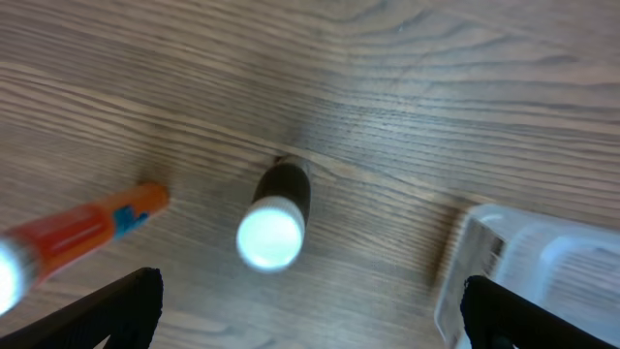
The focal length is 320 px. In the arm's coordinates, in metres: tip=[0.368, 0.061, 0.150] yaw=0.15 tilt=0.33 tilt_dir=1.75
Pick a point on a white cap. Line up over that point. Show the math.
White cap: at (269, 233)
Spot straight below the gripper: (310, 235)
Gap right in the picture ≈ -0.018 m
Gap up in the picture ≈ 0.003 m
Picture right, in the arm's axes = (cos(yaw), sin(yaw)) = (cos(0.15), sin(0.15)) = (0.989, 0.149)
Picture up, in the arm's axes = (-sin(yaw), cos(yaw)) = (-0.149, 0.989)
Move = gap right × picture right + gap up × picture up = -0.018 × (0.989, 0.149) + 0.003 × (-0.149, 0.989) = (-0.018, 0.000) m
Target = tip + move = (0.368, 0.061) + (-0.018, 0.000) = (0.350, 0.061) m
Distance to move = √((-0.018)² + 0.000²) = 0.018 m
Already lined up (within 0.02 m)? 0.018 < 0.02, so yes
